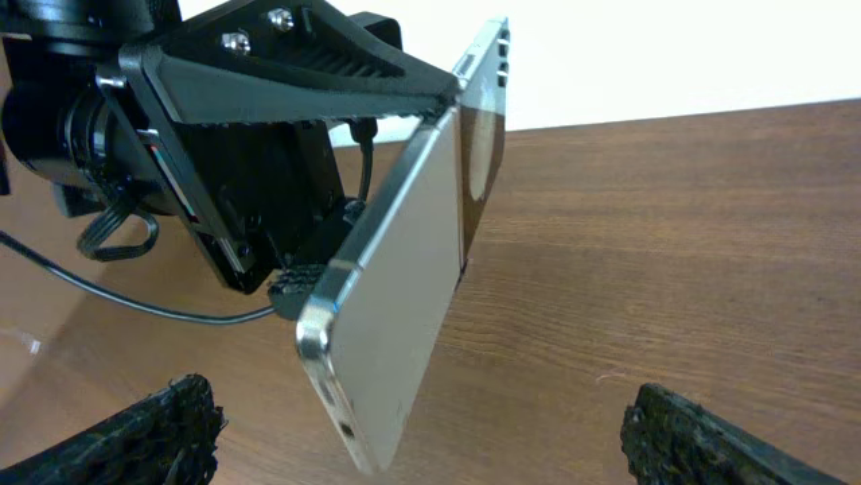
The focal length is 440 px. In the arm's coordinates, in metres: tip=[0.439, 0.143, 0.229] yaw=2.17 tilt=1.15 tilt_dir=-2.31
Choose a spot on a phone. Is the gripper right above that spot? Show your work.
Phone: at (374, 309)
Where the gripper would land: (425, 401)
Gap right in the picture ≈ -0.002 m
Gap up in the picture ≈ 0.013 m
Picture right, in the arm's axes = (cos(yaw), sin(yaw)) = (cos(2.17), sin(2.17)) = (-0.564, 0.826)
Picture up, in the arm's axes = (-sin(yaw), cos(yaw)) = (-0.826, -0.564)
Move = gap right × picture right + gap up × picture up = -0.002 × (-0.564, 0.826) + 0.013 × (-0.826, -0.564) = (-0.010, -0.009) m
Target = tip + move = (0.439, 0.143) + (-0.010, -0.009) = (0.429, 0.134) m
Length of the move = √((-0.010)² + (-0.009)²) = 0.013 m
Lined up (within 0.02 m)? 0.013 < 0.02, so yes
